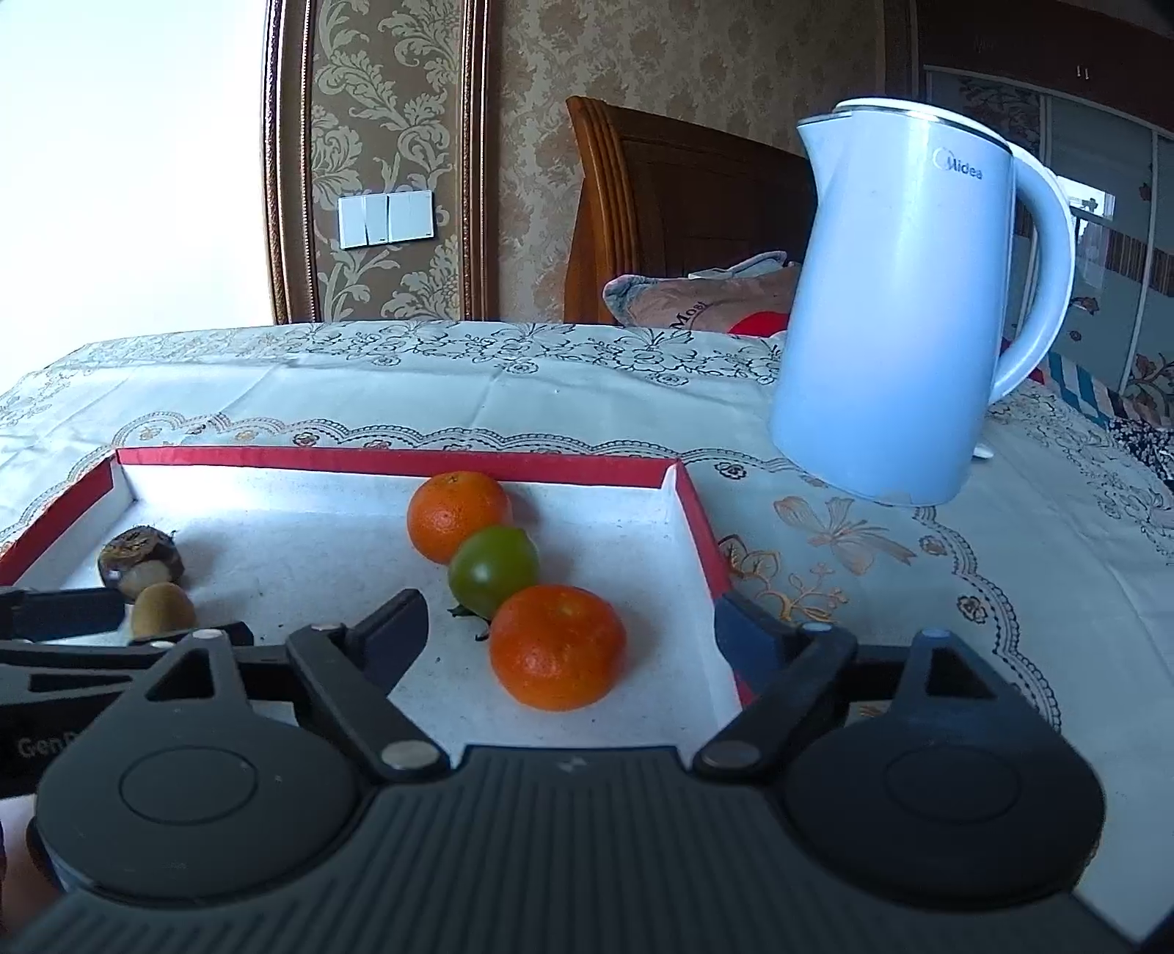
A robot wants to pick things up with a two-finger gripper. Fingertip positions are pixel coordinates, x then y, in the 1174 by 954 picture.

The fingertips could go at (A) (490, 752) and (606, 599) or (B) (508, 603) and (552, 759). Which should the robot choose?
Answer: A

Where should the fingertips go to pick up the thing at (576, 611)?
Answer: [[461, 663], [654, 669]]

